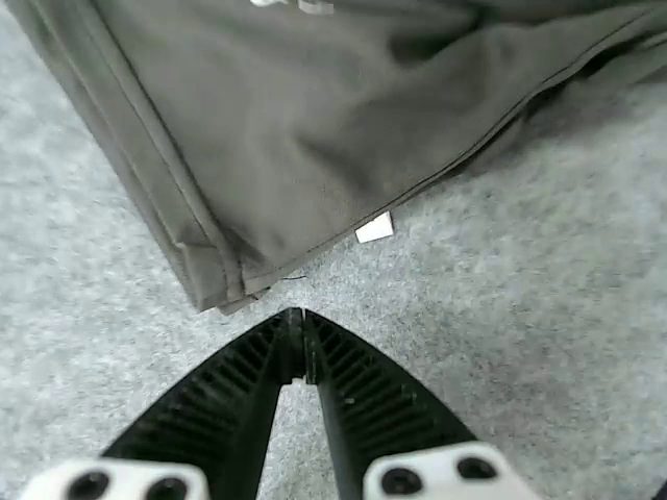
**Between the spot at pixel (x=522, y=215) and the spot at pixel (x=498, y=256), how far is it in centimetres?**
around 1.8 cm

**Quick check: how far is the spot at pixel (x=529, y=217) from the spot at pixel (x=446, y=79) in centimetres?**
around 6.0 cm

**what is distance of the spot at pixel (x=522, y=215) to the camera
In centimetres, please.**
around 18.0 cm

